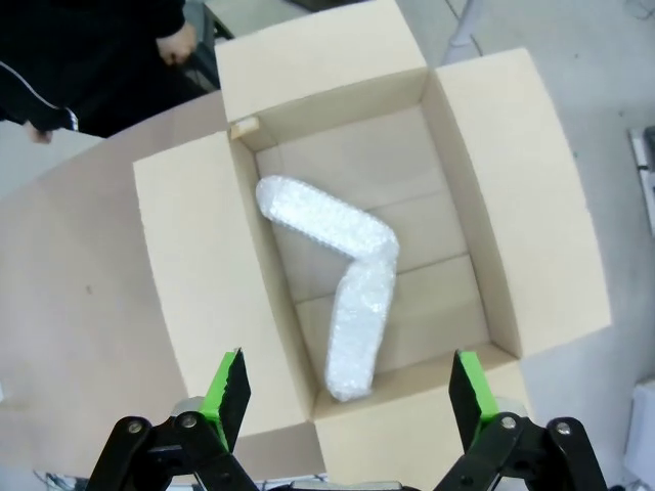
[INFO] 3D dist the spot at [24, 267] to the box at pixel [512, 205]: 81 cm
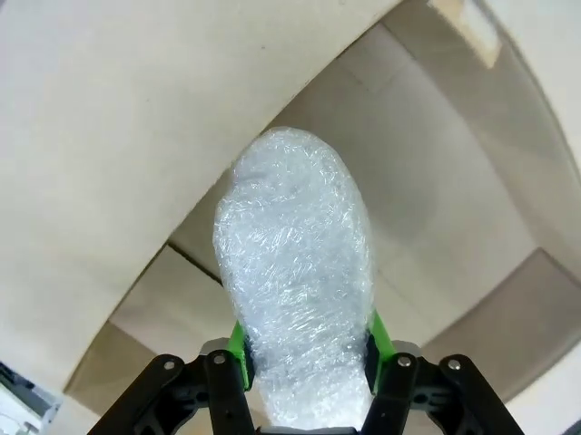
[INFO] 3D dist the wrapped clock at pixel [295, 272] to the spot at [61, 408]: 25 cm
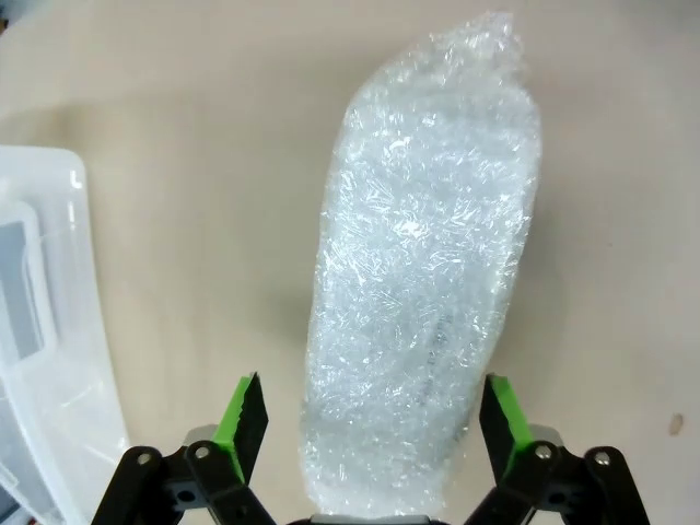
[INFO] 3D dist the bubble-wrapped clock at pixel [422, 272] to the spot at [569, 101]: 11 cm
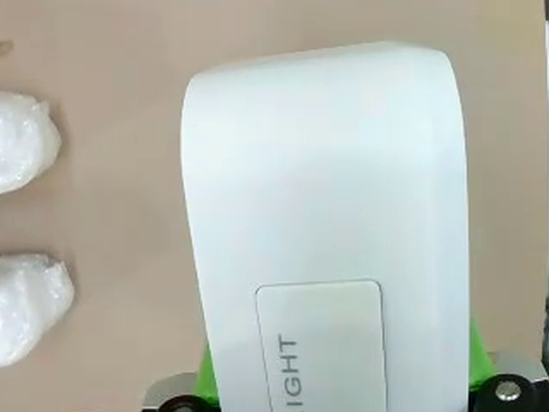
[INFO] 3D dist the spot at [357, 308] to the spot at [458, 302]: 2 cm
